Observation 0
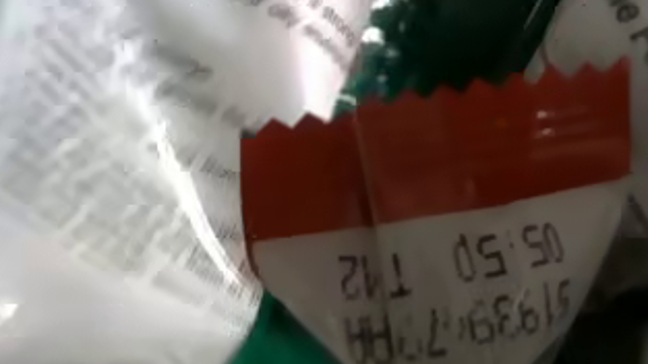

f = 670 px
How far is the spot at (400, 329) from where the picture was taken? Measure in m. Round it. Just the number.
0.07
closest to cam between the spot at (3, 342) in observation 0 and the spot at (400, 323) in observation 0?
spot at (400, 323) in observation 0
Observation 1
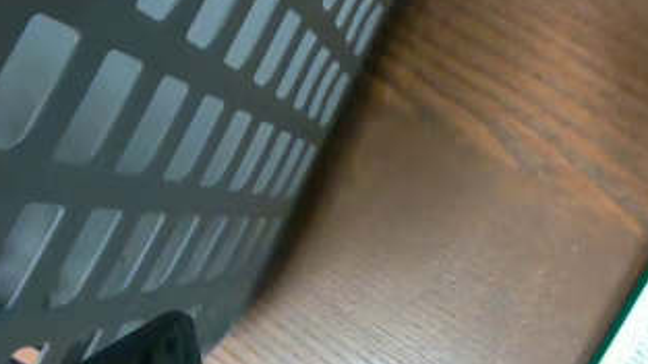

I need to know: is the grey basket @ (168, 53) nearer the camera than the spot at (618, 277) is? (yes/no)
yes
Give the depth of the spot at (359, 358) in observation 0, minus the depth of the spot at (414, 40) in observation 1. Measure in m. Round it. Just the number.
-0.28
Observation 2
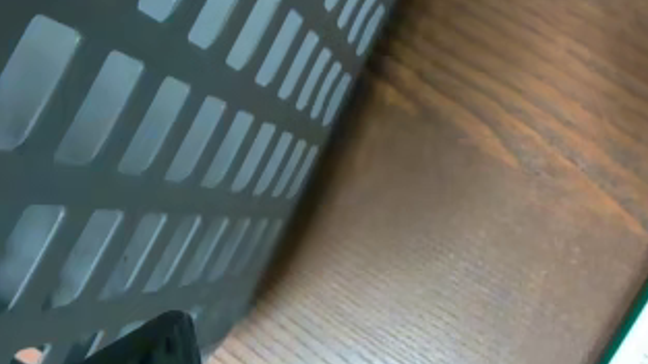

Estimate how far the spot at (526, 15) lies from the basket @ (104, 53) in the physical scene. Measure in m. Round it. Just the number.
0.25
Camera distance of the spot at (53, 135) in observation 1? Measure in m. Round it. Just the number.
0.16
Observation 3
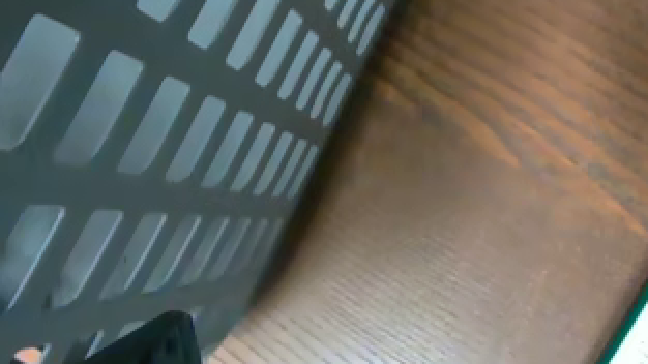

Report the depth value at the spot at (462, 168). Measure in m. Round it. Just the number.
0.34
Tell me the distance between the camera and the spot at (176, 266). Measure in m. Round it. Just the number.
0.26
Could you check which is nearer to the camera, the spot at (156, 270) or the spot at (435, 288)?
spot at (156, 270)
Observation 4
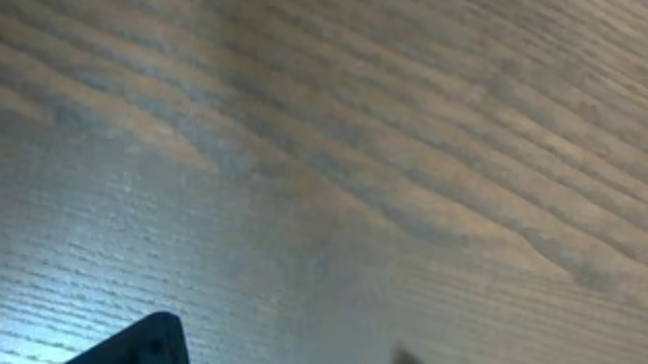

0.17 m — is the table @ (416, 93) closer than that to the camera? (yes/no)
no
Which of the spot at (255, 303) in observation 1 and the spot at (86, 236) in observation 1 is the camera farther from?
spot at (255, 303) in observation 1
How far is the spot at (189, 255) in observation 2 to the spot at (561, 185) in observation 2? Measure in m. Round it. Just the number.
0.18
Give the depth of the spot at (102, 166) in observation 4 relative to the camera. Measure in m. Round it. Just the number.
0.26
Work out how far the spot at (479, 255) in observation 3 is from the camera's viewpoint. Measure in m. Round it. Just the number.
0.33
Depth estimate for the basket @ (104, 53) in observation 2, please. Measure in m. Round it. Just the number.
0.16
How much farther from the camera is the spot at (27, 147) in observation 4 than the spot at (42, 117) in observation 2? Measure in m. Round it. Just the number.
0.11
